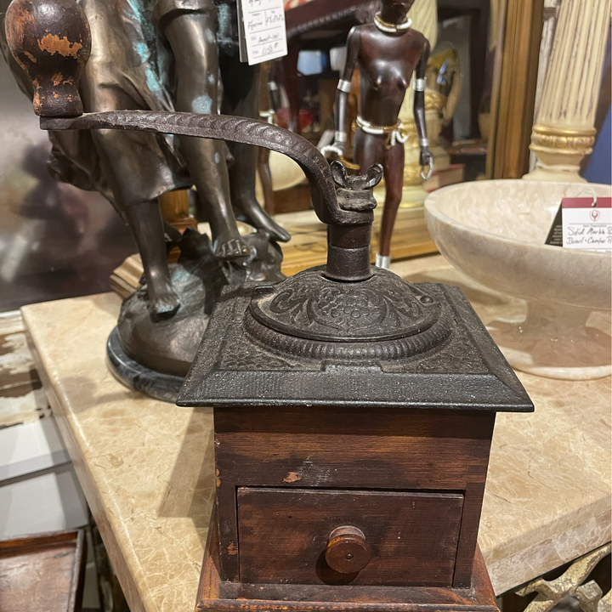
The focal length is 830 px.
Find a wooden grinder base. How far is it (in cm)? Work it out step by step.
Pixel: (336, 594)
Opposite edges: (198, 589), (494, 599)
Apparent size = √((494 − 198)² + (599 − 589)²) = 296 px
True size ≈ 15.8 cm
Distance from the camera = focal length × true size ÷ apparent size = 830 × 15.8 ÷ 296 = 44.3 cm
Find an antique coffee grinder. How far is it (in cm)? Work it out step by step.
Pixel: (348, 432)
Opposite edges: (348, 609), (351, 177)
Apparent size = √((351 − 348)² + (609 − 177)²) = 432 px
True size ≈ 22.6 cm
Distance from the camera = focal length × true size ÷ apparent size = 830 × 22.6 ÷ 432 = 43.4 cm
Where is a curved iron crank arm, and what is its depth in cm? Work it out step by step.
Pixel: (229, 133)
Opposite edges: (42, 118), (371, 212)
Apparent size = √((371 − 42)² + (212 − 118)²) = 342 px
True size ≈ 17.4 cm
Distance from the camera = focal length × true size ÷ apparent size = 830 × 17.4 ÷ 342 = 42.2 cm
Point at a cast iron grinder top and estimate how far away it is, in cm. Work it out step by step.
Pixel: (350, 332)
Opposite edges: (210, 325), (493, 342)
Apparent size = √((493 − 210)² + (342 − 325)²) = 284 px
True size ≈ 14.9 cm
Distance from the camera = focal length × true size ÷ apparent size = 830 × 14.9 ÷ 284 = 43.5 cm
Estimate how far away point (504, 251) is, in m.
0.633
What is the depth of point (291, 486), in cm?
43.1
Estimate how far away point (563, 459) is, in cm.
58.9
